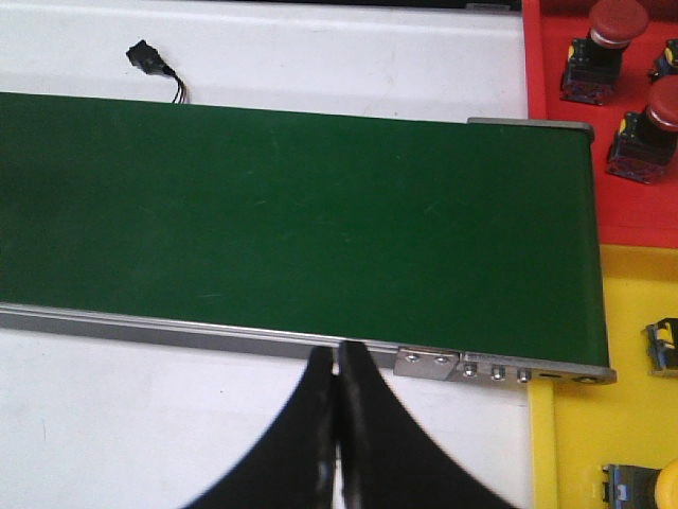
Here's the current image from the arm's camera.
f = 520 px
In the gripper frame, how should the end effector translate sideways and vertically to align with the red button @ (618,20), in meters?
Right: 0.187 m; up: 0.086 m.

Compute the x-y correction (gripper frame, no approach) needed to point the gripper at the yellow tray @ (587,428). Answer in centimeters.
Right: 15.0 cm; down: 14.9 cm.

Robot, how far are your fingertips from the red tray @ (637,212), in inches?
13.5 in.

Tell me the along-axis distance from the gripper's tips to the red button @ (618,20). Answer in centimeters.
29.1 cm.

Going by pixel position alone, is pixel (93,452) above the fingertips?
No.

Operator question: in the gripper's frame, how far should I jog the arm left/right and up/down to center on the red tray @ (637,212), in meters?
Right: 0.212 m; down: 0.042 m.

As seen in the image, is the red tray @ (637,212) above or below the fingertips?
Above.

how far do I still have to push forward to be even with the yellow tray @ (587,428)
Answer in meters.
0.165 m.

